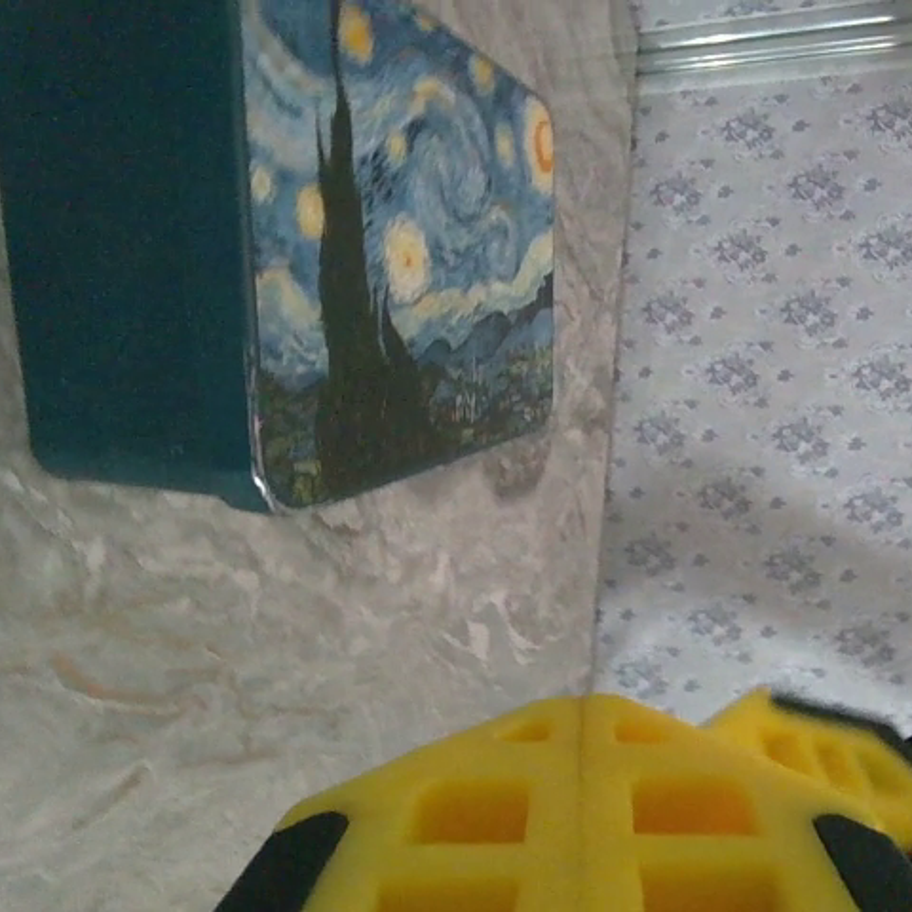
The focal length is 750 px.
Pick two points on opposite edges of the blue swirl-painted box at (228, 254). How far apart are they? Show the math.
Real size ≈ 17.8 cm
Edge pixels: (10, 254), (551, 254)
Size in the image = 551 − 10 = 541 px
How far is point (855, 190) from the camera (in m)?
0.665
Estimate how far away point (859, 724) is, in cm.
15.4
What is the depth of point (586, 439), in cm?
60.1
